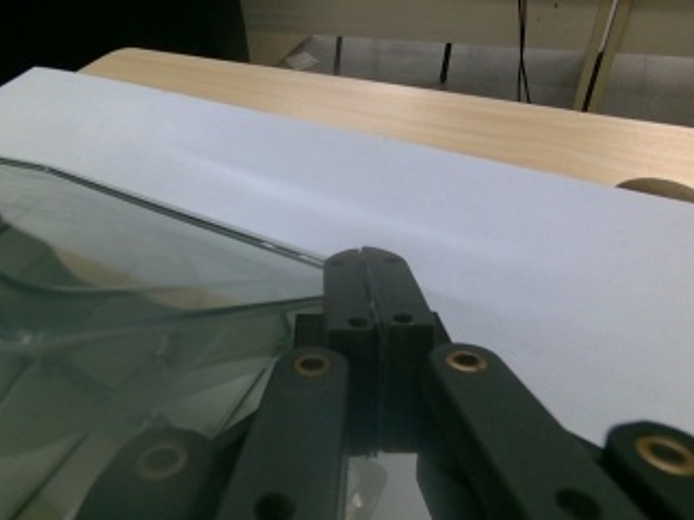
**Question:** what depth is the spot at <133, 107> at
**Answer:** About 36.5 centimetres

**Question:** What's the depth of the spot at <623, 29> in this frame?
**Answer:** About 116.9 centimetres

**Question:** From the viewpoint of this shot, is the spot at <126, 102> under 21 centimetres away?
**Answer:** No

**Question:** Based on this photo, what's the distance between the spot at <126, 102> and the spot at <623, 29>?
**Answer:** About 123.8 centimetres

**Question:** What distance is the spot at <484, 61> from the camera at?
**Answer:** About 178.0 centimetres

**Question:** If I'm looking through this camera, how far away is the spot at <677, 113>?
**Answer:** About 144.7 centimetres

